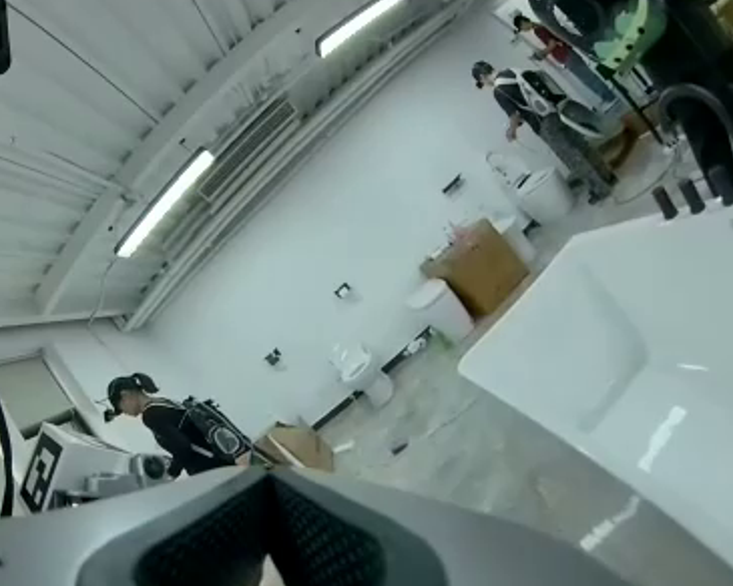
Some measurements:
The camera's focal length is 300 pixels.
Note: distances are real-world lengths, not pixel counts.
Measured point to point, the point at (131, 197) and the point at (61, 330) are 1.64 m apart.
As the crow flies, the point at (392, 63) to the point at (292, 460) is 4.08 m.
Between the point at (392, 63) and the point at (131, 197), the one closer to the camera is the point at (131, 197).
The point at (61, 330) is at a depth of 1.86 m.
